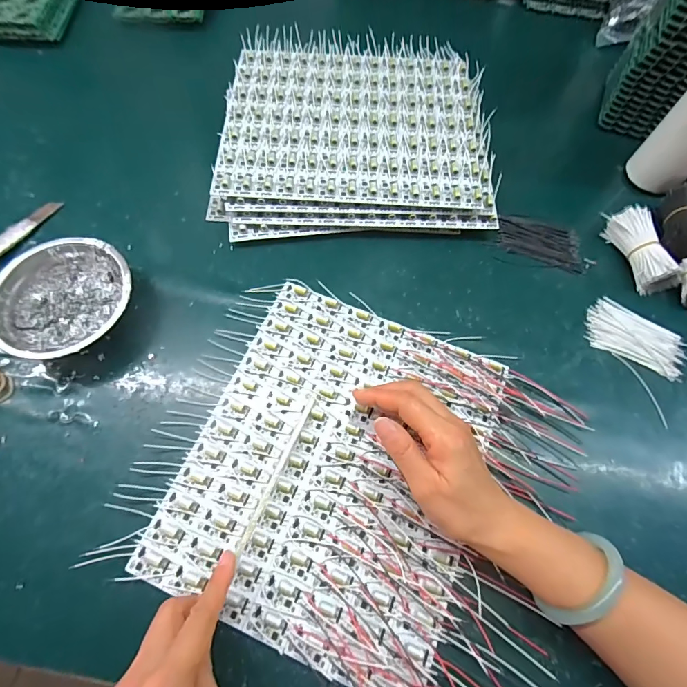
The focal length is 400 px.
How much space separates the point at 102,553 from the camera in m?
0.327

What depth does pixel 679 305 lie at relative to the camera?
42.6 cm

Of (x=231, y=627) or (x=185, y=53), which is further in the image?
(x=185, y=53)

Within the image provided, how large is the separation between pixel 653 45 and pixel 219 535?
0.658 meters

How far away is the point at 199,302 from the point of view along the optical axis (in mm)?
412

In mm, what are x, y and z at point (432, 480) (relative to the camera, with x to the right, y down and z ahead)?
(63, 97, 283)

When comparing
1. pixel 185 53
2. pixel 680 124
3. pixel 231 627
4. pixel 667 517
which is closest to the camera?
pixel 231 627

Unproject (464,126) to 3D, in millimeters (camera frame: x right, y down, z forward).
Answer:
(140, -253, 466)

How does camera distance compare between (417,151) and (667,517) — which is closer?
(667,517)

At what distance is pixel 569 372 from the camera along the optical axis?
0.396 meters

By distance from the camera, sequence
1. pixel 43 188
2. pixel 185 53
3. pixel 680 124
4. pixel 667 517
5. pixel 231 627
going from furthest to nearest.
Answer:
pixel 185 53 > pixel 43 188 > pixel 680 124 > pixel 667 517 > pixel 231 627

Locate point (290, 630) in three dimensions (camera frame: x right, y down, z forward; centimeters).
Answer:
(-4.0, 21.9, 30.5)

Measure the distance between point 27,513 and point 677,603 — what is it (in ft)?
1.653

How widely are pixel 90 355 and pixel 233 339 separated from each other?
14.0 centimetres

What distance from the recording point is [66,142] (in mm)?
505

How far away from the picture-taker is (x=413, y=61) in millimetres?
508

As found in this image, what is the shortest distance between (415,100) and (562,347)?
33.4 cm

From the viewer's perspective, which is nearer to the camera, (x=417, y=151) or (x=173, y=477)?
(x=173, y=477)

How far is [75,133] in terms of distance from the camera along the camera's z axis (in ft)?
1.686

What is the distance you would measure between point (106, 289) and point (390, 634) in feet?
1.331

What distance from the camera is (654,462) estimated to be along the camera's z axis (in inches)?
14.28

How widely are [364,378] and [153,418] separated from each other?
0.199 meters

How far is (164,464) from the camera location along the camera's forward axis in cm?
35.3
